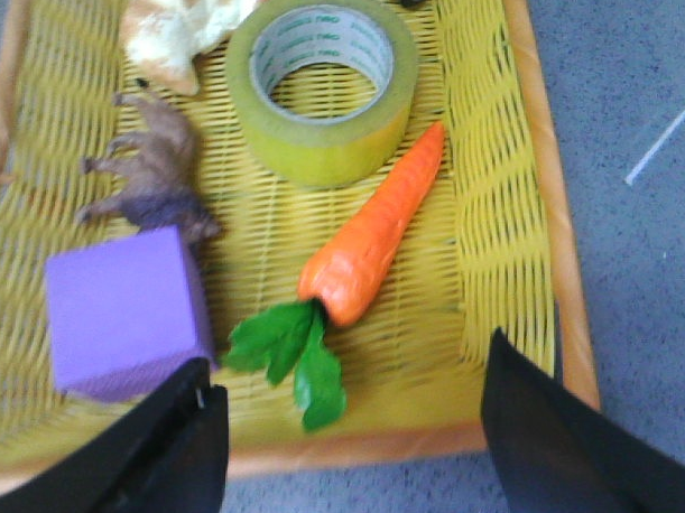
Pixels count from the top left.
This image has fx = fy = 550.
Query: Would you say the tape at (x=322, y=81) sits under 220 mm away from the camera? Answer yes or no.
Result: No.
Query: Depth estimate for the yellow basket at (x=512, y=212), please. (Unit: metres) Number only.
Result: 0.290
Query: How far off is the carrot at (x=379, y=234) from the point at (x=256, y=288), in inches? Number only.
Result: 3.1
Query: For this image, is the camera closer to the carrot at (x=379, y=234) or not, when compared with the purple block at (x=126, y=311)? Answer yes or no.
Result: No.
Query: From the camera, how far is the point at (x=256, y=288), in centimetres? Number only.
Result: 31.8
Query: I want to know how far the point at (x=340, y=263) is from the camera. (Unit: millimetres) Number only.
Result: 281
